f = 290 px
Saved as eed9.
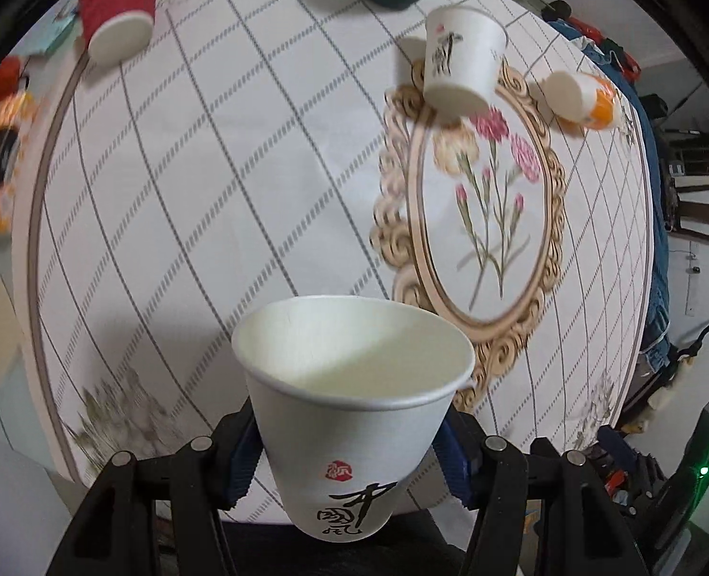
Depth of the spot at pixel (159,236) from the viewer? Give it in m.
0.186 m, roughly.
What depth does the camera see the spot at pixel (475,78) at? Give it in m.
Close to 0.176 m.
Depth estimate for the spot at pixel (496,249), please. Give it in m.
Its depth is about 0.250 m.
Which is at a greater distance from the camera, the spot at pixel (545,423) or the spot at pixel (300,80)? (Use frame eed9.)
The spot at pixel (545,423) is farther.
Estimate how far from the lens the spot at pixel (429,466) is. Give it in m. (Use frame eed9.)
Roughly 0.256 m.
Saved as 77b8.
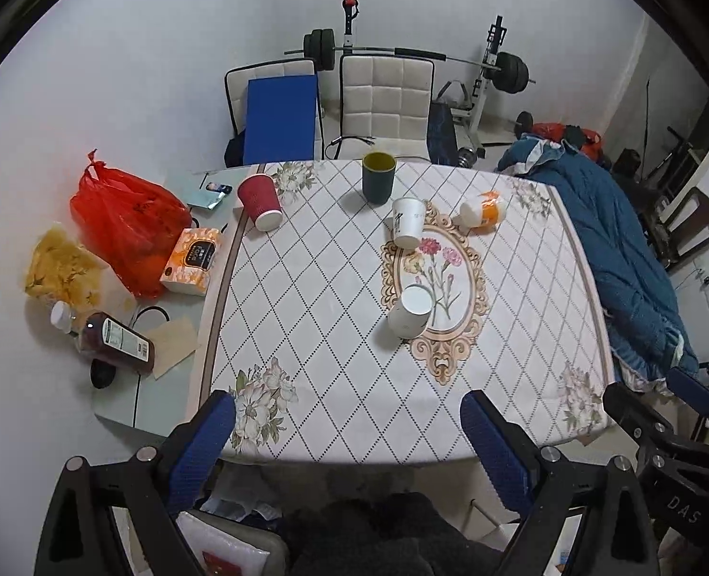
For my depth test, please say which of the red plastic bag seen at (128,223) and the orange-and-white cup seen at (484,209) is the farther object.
The orange-and-white cup, I'd say.
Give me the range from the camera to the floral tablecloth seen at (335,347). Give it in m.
I'd say 0.502 m.
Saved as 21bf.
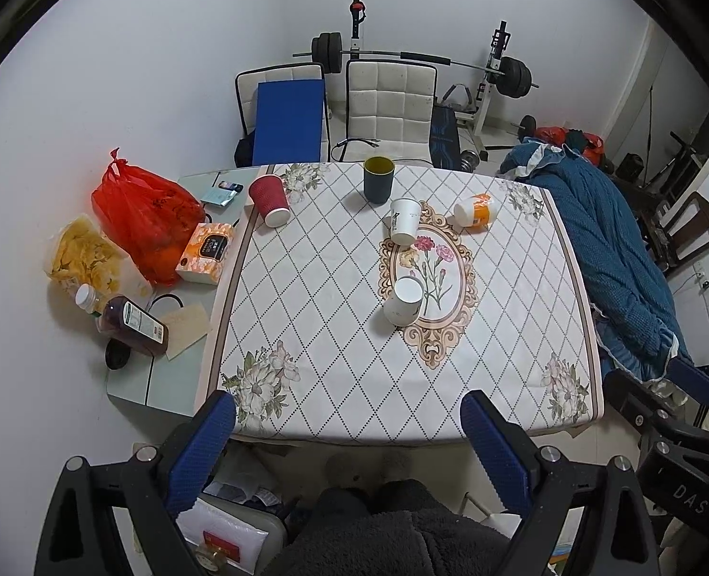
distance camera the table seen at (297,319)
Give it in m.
The camera is 0.572 m from the table seen at (297,319).
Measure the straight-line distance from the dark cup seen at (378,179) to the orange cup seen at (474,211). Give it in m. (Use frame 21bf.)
Straight line: 0.236 m.
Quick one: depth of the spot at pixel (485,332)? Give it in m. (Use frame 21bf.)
Approximately 0.556 m.
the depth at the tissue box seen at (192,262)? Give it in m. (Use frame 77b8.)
0.522 m from the camera.
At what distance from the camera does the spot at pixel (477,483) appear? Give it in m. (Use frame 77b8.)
0.953 m or so.
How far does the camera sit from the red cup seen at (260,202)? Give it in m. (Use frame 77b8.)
I'd estimate 0.576 m.
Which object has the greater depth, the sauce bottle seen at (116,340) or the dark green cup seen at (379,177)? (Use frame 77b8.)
The dark green cup lies farther out.
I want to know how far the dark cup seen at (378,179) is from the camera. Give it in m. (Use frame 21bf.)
It's 0.630 m away.
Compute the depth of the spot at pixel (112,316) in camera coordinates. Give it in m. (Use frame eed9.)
The spot at pixel (112,316) sits about 0.180 m away.
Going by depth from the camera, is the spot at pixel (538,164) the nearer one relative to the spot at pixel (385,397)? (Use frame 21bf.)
Nope
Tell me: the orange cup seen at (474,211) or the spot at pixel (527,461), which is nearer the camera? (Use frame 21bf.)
The spot at pixel (527,461) sits closer.
